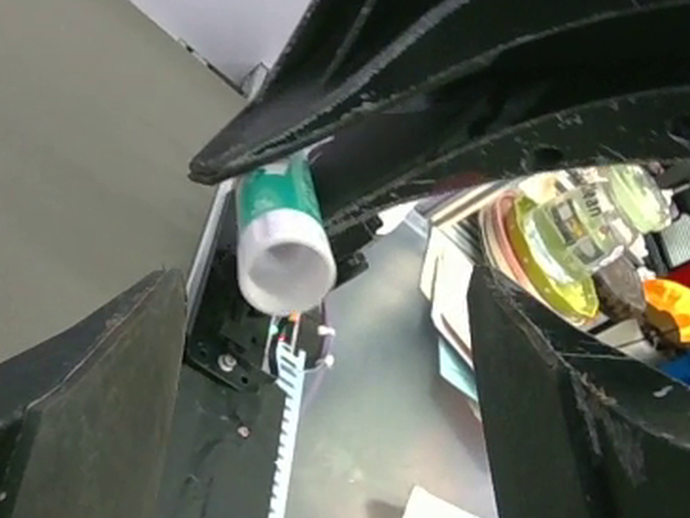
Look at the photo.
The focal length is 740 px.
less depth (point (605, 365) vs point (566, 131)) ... point (605, 365)
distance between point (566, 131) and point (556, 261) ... 35.1 inches
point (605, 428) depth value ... 3.1 inches
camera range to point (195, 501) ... 19.6 inches
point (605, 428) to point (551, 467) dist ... 0.8 inches
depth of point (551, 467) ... 3.7 inches
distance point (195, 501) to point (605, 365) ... 17.6 inches
